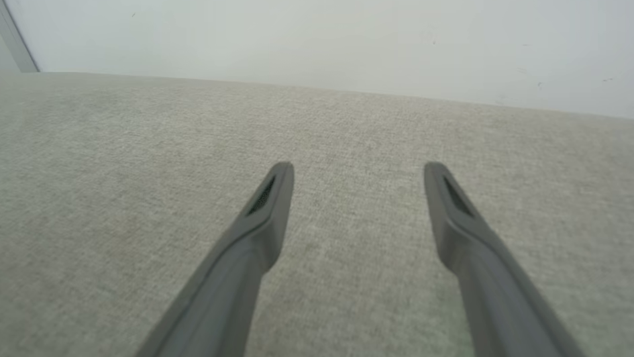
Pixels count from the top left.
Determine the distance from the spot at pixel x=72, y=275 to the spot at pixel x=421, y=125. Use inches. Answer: 7.4 inches
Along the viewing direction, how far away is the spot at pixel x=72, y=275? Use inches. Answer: 5.1 inches
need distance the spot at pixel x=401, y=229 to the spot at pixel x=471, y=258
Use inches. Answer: 2.2 inches
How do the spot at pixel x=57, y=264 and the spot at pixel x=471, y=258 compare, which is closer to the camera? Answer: the spot at pixel x=471, y=258
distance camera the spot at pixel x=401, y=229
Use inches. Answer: 5.1 inches
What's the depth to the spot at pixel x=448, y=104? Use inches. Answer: 9.6 inches
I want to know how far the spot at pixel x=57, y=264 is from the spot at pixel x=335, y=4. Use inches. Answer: 15.7 inches
